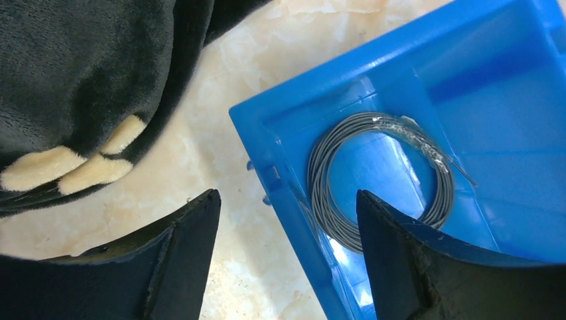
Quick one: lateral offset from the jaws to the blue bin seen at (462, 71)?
My estimate is 0.112 metres right.

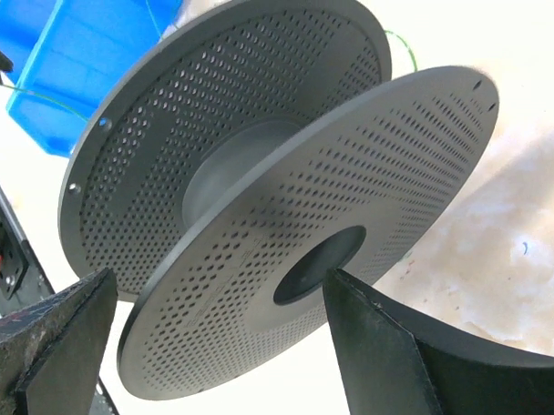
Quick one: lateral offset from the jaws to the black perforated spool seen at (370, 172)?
My estimate is 0.049 metres right.

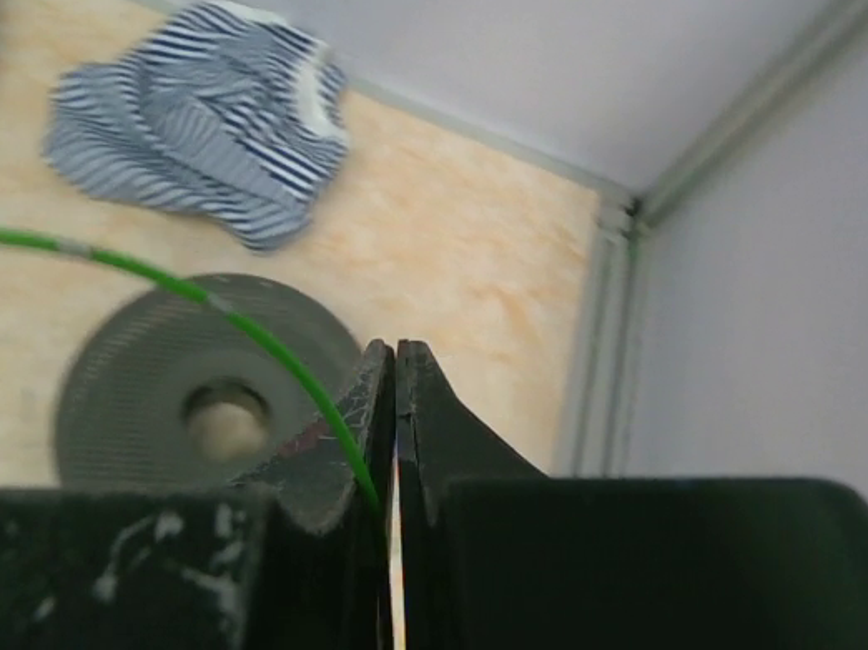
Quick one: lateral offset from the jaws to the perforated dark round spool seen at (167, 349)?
My estimate is 0.157 metres left.

